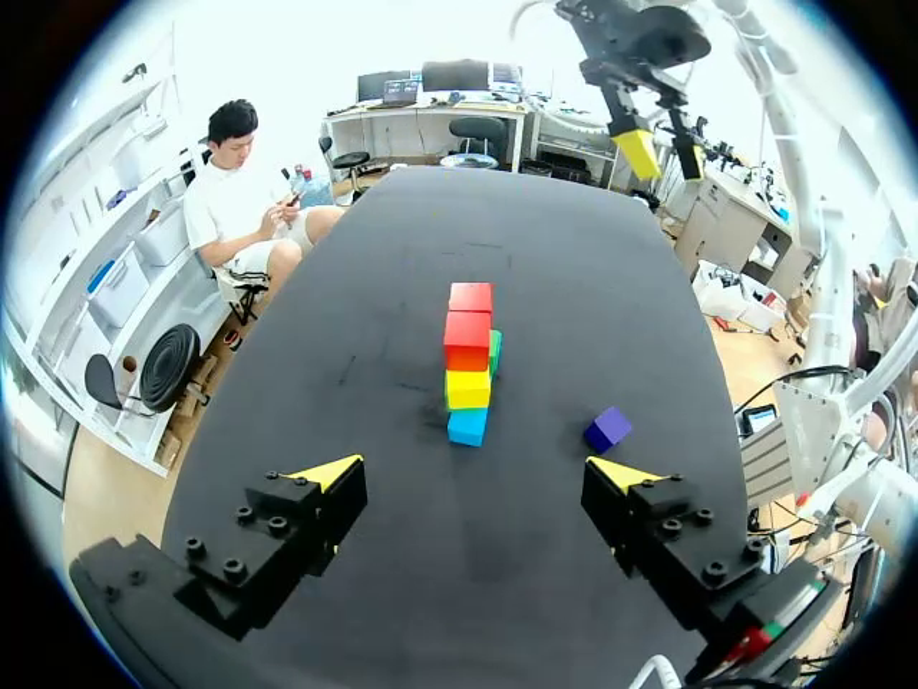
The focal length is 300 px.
[request] Does the yellow cube located at [466, 386] measure wider than 1 centimeter across?
[reply] yep
[request] Find the distance between the purple cube located at [607, 431] and the red cube located at [466, 338]. (in centimetres)
[reply] 16.1
[request] Is the breadth of the red cube located at [466, 338] smaller than 1.4 centimeters?
[reply] nope
[request] depth from camera for the red cube located at [466, 338]
(in centimetres)
[reply] 20.2
